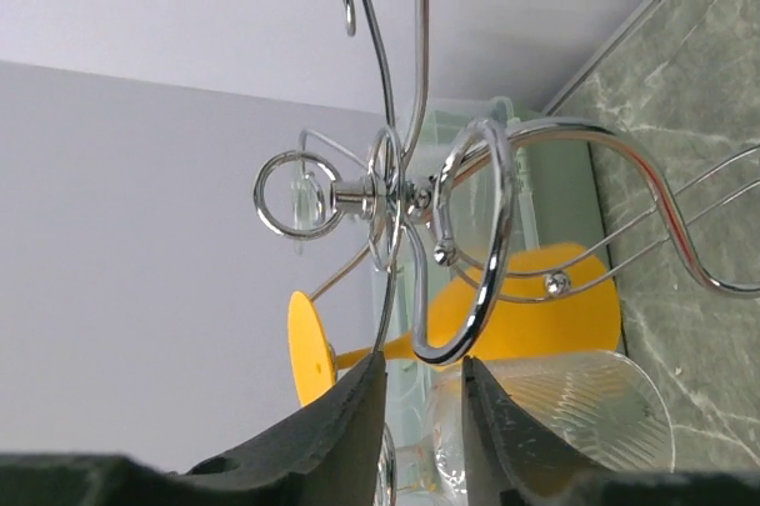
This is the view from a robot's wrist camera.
Q1. How far does the hand have to reach forward to get level with the silver rack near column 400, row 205? No need to be exact.
A1. Roughly 8cm

Q2. Do I correct left or right to get aligned with the silver rack?
A2. Left

